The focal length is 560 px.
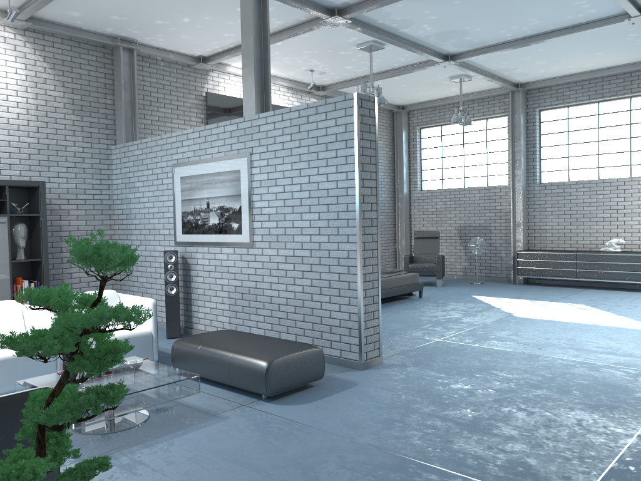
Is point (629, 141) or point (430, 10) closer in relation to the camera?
point (430, 10)

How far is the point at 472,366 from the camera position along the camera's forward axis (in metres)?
5.08

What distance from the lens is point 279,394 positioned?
4.38 metres

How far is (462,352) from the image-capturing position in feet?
18.5

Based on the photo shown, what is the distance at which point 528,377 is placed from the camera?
15.4 feet

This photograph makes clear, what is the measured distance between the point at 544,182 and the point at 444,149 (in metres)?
2.47

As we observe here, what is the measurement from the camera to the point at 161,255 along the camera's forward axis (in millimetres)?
7218

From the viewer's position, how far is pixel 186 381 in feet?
13.2

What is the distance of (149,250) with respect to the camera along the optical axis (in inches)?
291

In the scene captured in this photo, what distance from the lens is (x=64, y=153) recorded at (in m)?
7.49

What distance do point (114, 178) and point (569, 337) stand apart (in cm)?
632

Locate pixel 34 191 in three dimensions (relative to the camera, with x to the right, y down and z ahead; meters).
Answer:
(-3.51, -0.60, 6.80)

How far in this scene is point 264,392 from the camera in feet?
13.6

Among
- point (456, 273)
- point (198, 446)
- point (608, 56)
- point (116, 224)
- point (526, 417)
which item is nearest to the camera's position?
point (198, 446)

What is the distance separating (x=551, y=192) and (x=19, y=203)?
30.4ft

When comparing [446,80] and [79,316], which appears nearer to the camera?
[79,316]

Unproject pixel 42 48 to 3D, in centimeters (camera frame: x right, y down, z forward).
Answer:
(-364, -251, 727)

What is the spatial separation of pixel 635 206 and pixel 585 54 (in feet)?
9.58

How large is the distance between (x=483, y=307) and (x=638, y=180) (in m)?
4.18

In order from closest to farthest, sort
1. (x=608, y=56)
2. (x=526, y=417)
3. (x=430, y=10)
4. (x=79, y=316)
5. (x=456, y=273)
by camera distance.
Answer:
(x=79, y=316) < (x=526, y=417) < (x=430, y=10) < (x=608, y=56) < (x=456, y=273)

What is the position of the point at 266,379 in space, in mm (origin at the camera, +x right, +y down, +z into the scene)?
(-404, 1034, 4139)

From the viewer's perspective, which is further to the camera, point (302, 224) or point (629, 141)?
point (629, 141)

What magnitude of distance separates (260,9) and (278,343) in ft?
12.1
